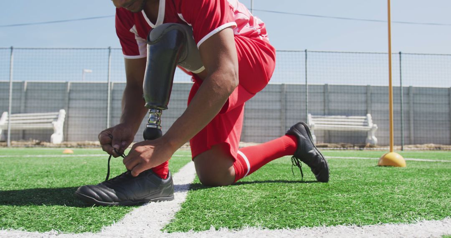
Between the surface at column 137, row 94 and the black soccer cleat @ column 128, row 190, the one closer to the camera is the black soccer cleat @ column 128, row 190.
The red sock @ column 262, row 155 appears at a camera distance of one hundred eighty-six centimetres.
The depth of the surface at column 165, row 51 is one hundred thirty centimetres.
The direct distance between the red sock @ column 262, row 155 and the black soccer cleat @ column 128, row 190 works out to seventy-two centimetres.
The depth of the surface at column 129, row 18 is one hundred fifty-eight centimetres.
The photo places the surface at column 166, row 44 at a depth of one hundred thirty centimetres.
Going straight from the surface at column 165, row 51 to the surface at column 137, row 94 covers thirty-eight centimetres.
